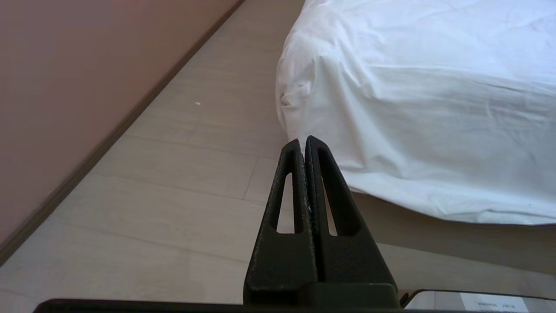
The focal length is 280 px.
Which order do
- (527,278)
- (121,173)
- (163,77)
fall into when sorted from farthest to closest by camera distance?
(163,77)
(121,173)
(527,278)

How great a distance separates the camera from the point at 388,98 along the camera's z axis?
44.2 cm

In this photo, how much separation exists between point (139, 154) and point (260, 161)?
1.450 feet

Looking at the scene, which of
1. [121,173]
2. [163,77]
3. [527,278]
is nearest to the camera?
[527,278]

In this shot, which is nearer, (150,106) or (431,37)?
(431,37)

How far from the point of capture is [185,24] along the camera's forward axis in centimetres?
144.2

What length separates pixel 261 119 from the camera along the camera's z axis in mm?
1175

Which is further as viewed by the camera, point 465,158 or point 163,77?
point 163,77

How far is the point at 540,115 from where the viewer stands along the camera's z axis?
410mm

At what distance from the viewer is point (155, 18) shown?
1.208m

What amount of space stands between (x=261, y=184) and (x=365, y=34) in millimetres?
599

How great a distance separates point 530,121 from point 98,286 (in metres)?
0.959

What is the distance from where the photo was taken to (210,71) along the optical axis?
4.687 feet

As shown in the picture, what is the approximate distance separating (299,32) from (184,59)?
1.165m

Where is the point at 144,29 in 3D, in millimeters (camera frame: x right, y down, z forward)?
(-543, -536, 1152)

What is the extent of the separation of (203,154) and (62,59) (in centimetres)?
49.8

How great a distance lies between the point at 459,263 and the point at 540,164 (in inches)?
16.19

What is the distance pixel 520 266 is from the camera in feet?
2.483

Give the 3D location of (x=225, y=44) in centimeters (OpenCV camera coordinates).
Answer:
(-30.5, -67.4, 163.5)

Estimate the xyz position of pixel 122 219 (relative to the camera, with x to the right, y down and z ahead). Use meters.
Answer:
(-0.467, 0.175, 0.848)

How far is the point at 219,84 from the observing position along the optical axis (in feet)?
4.444

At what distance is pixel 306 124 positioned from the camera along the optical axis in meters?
0.524

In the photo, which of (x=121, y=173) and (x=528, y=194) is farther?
(x=121, y=173)
